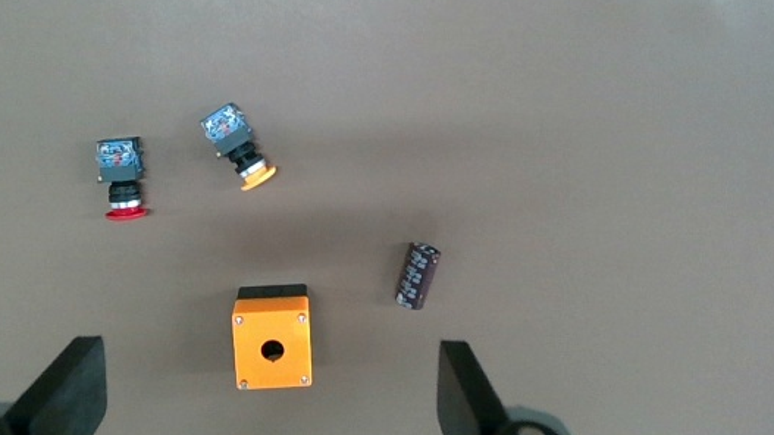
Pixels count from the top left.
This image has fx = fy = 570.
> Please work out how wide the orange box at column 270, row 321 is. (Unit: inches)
About 2.8 in.
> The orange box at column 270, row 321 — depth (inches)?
Roughly 20.8 in.
